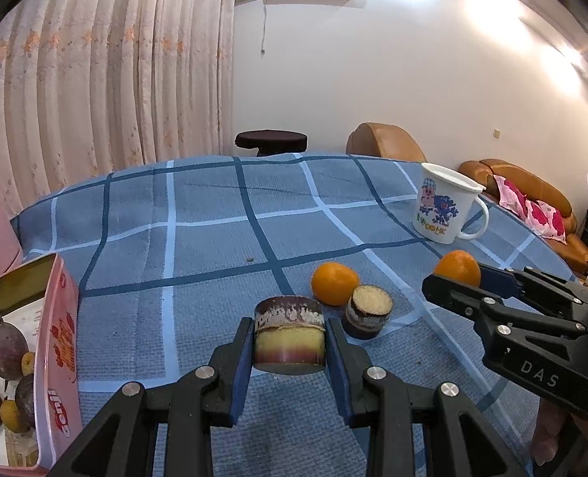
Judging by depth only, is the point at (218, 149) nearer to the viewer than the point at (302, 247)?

Nope

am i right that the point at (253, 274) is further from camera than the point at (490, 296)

Yep

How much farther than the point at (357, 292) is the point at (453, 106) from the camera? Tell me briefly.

Roughly 177.4 centimetres.

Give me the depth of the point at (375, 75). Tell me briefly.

198.4 centimetres from the camera.

